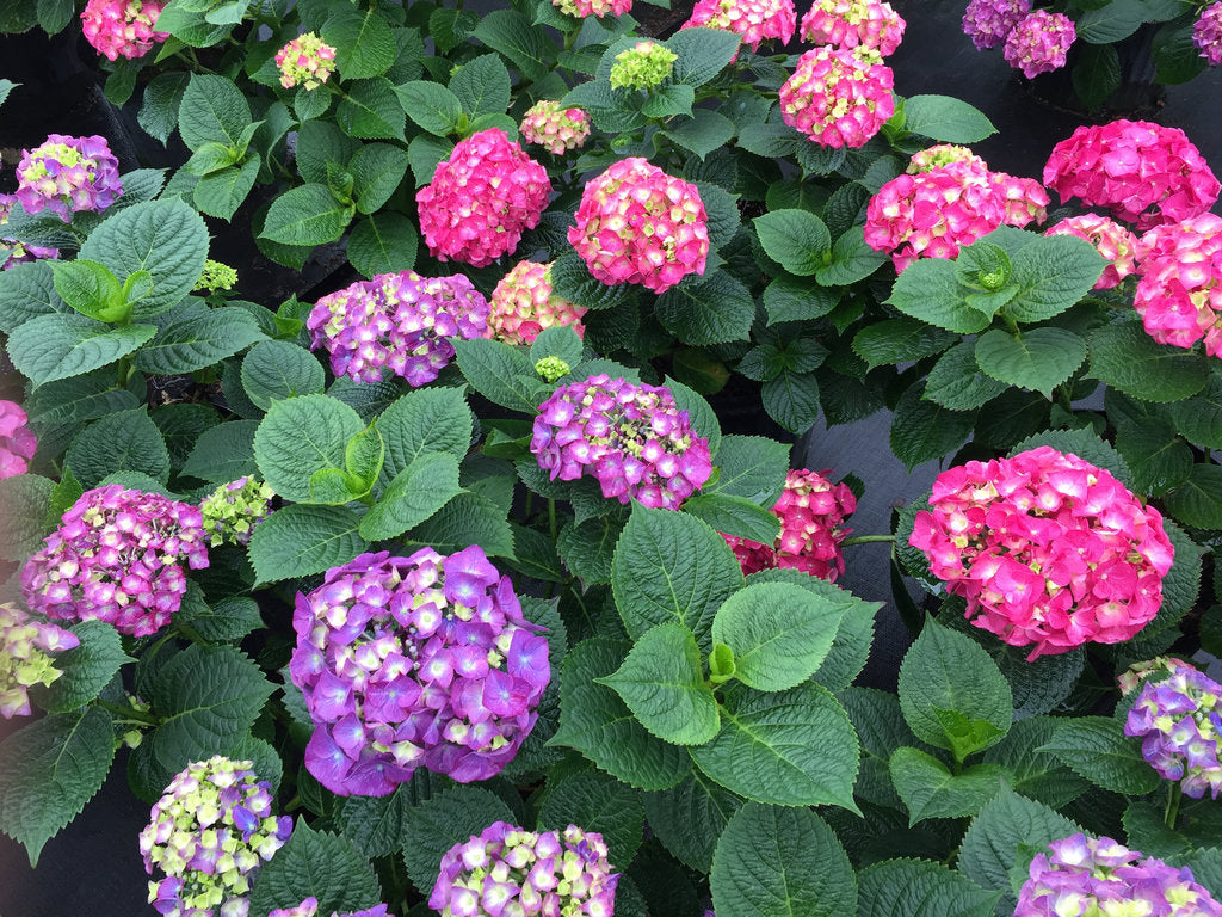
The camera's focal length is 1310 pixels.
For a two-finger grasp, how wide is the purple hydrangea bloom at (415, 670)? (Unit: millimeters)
141mm
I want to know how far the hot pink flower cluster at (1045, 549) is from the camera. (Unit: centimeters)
91.5cm
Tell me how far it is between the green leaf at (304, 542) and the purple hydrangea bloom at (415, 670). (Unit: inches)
6.6in
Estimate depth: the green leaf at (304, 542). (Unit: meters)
0.875m
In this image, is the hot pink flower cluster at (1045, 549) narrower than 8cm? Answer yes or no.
no
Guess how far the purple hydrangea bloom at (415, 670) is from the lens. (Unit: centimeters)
75.2cm
